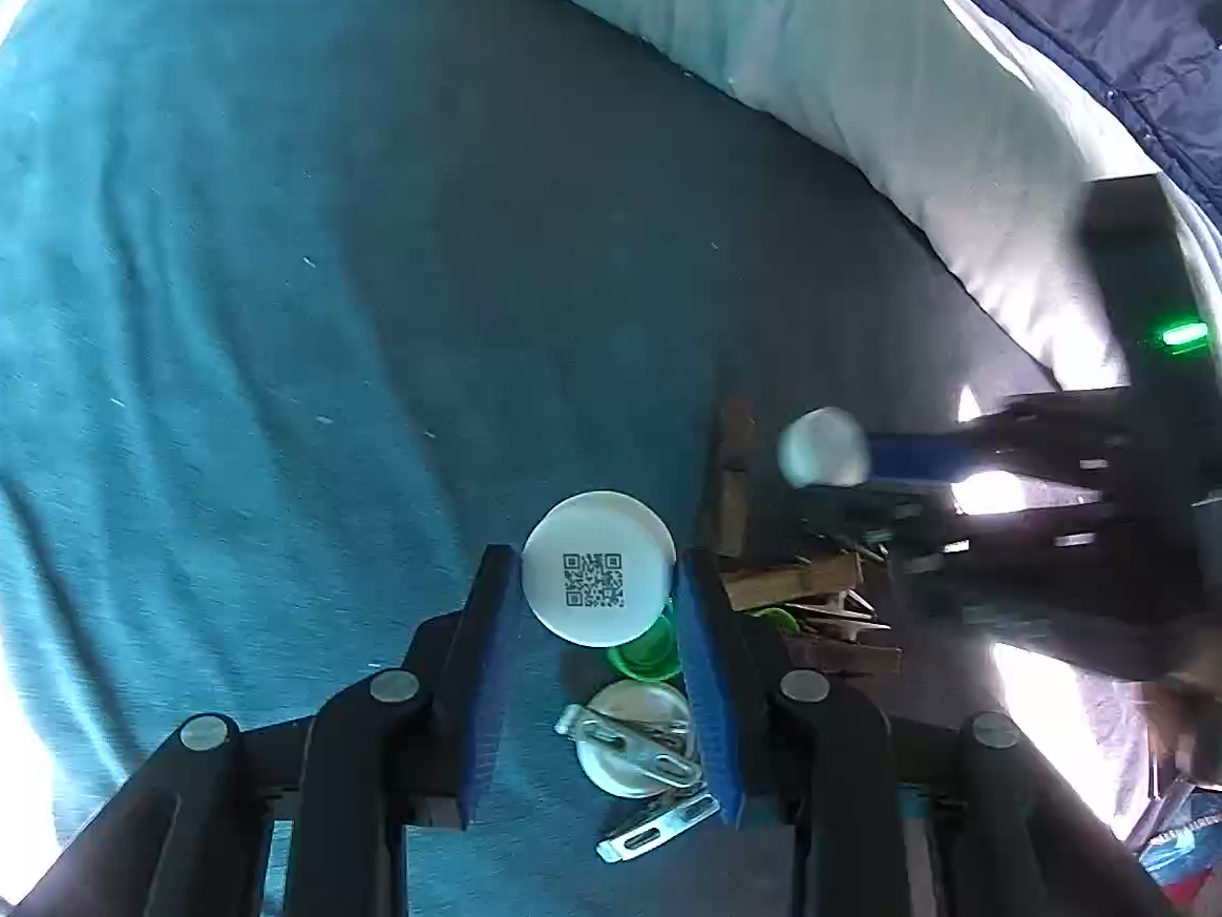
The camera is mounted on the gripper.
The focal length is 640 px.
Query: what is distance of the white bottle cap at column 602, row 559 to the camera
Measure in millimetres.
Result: 116
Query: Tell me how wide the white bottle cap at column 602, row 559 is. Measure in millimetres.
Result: 30
